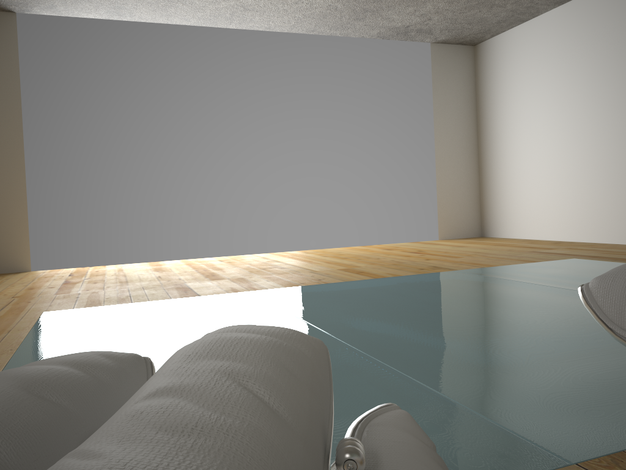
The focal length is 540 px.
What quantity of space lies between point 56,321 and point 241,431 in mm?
2635

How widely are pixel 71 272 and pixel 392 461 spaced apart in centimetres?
507

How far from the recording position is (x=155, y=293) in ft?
10.9

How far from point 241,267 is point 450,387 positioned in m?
3.39

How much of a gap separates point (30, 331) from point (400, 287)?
1884mm

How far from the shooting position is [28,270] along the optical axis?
5162 millimetres

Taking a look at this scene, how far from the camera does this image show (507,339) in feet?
6.07

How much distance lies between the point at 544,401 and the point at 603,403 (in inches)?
4.9

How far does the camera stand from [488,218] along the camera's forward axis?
687 centimetres

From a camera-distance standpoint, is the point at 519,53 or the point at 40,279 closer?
the point at 40,279

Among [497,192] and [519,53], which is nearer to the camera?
[519,53]

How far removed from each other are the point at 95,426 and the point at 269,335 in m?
0.14

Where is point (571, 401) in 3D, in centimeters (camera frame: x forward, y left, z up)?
(127, -61, -43)

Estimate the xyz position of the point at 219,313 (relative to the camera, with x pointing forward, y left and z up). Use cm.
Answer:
(259, 45, -45)

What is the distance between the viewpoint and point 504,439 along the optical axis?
1.09 m

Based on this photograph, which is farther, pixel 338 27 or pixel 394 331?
pixel 338 27

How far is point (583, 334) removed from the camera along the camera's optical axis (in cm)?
187

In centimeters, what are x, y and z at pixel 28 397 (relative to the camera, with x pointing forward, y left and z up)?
(36, 19, -12)

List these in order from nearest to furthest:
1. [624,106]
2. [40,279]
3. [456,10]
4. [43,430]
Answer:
[43,430] → [40,279] → [624,106] → [456,10]

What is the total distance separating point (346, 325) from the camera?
2.19 m

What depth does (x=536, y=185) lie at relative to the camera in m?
6.06

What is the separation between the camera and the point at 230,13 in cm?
539

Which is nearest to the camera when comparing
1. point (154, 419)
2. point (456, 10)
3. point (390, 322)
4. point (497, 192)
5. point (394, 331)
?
point (154, 419)
